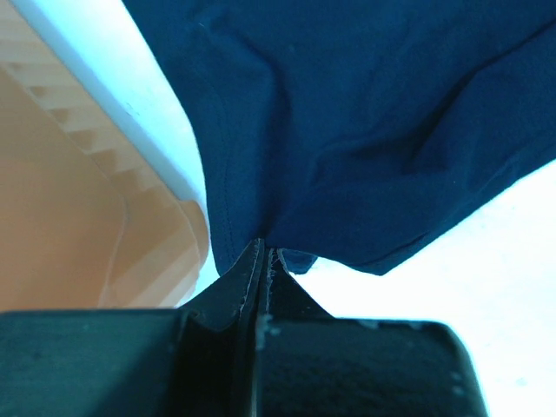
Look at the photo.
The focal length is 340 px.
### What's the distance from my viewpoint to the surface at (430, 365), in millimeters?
31 mm.

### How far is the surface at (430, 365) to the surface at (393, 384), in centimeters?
0.4 cm.

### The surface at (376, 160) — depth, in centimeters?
19.2 cm.

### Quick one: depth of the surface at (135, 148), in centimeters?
23.3 cm.

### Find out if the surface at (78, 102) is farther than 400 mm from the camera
No.

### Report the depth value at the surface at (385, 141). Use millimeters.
188 mm.

